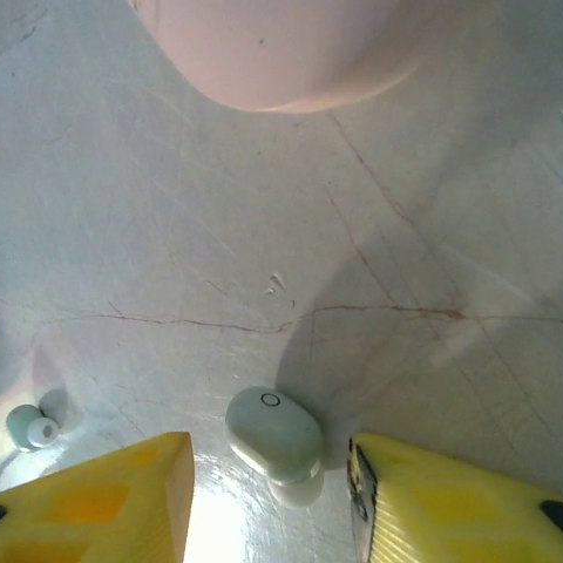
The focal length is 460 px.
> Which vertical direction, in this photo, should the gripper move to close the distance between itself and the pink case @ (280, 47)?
up
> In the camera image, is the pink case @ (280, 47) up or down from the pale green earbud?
up
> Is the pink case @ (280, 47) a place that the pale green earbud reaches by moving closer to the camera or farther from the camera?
closer
